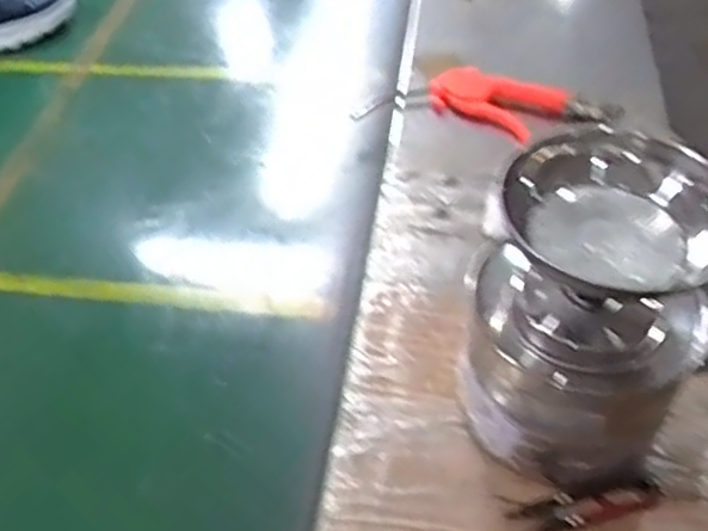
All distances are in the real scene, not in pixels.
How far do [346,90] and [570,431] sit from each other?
1.386 m

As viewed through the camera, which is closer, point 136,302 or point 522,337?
point 522,337

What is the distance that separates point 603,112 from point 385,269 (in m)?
0.310

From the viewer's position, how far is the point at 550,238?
1.534ft

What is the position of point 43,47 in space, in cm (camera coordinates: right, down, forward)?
(-41.4, -29.2, 105.6)

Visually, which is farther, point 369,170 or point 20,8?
point 20,8

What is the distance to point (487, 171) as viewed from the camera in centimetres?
76.7

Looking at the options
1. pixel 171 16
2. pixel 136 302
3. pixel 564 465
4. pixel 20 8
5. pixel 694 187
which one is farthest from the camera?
pixel 171 16

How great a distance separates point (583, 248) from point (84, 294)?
0.436 metres

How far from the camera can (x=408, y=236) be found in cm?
71.8

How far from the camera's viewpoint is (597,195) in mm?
488

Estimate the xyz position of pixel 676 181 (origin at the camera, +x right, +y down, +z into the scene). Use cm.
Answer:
(18.5, -4.8, 47.3)

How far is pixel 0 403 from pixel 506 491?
38.5 centimetres

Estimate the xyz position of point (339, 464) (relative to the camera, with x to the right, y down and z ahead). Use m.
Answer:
(-0.010, 0.136, 0.550)

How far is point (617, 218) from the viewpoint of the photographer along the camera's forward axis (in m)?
0.480

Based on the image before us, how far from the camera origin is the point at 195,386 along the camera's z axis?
0.622 metres

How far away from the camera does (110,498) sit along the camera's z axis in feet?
1.900

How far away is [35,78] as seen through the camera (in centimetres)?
97.3

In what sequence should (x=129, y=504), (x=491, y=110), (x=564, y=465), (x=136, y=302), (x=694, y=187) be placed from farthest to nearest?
(x=491, y=110) → (x=136, y=302) → (x=129, y=504) → (x=564, y=465) → (x=694, y=187)

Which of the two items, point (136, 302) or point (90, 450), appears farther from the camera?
point (136, 302)

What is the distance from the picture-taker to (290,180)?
6.678 feet

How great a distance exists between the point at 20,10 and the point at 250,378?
0.667m

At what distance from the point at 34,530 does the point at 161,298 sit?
212mm
